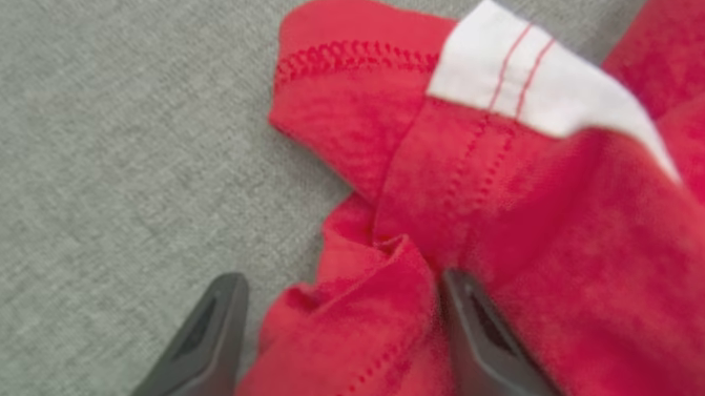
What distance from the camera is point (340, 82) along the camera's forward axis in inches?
4.08

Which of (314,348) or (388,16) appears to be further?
(388,16)

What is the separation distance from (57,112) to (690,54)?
0.455ft

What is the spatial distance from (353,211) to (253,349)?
3.3cm

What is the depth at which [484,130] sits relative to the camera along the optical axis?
94mm

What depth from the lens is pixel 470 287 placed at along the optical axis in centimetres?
9.2

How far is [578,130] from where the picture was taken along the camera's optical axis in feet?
0.290

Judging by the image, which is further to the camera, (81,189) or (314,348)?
(81,189)

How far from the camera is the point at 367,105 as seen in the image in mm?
102

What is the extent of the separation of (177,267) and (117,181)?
24 millimetres

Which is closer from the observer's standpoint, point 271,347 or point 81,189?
point 271,347

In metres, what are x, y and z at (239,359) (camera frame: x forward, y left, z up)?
(0.090, 0.020, -0.029)

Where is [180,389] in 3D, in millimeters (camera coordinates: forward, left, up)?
(73, 25, -28)

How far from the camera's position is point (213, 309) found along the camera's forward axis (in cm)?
8.8

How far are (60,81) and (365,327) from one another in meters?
0.090

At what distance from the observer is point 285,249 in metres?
0.103

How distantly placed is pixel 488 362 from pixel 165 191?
0.072m

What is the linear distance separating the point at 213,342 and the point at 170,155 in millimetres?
47

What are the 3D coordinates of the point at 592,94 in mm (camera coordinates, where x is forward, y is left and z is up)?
(89, -41, 18)

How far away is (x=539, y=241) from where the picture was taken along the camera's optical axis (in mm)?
90

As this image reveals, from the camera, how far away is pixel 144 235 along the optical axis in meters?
0.103
